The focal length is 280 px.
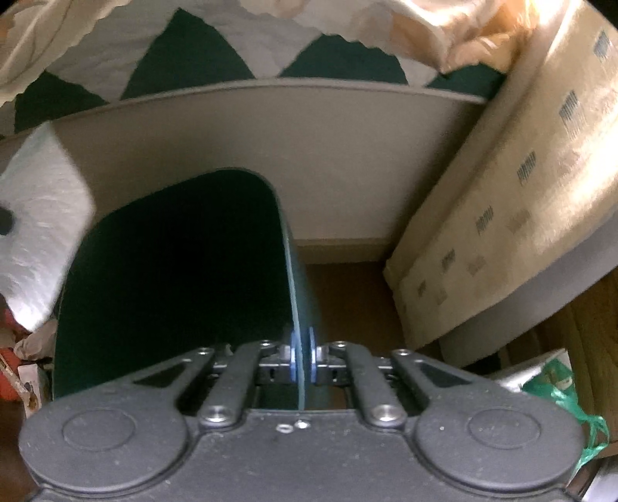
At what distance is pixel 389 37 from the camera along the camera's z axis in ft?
0.538

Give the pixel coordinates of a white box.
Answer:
[520,378]

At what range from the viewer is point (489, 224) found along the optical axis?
30.7 cm

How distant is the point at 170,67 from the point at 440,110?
31.1cm

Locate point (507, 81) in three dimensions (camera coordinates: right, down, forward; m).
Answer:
(0.209, -0.191, 0.208)

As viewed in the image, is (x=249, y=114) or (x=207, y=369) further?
(x=249, y=114)

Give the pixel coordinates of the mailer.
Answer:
(34,231)

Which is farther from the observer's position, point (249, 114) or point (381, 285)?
point (381, 285)

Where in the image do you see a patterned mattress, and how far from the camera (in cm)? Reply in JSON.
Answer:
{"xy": [502, 212], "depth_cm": 28.4}

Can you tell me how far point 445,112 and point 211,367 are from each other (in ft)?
1.230

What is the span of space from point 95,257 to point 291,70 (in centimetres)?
24.3

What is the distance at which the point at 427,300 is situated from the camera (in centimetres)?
44.7

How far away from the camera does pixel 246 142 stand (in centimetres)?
32.5

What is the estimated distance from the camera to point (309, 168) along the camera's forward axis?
383 mm

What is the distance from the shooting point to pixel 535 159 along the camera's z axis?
0.712 feet

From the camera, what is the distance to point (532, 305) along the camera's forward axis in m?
0.315

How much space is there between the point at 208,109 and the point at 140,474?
1.040ft

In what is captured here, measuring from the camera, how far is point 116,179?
1.022ft

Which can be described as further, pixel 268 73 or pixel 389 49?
pixel 268 73

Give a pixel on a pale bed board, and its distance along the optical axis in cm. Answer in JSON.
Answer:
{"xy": [270, 146], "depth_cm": 33.8}

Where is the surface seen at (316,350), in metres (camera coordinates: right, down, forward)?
(0.002, 0.033, 0.103)
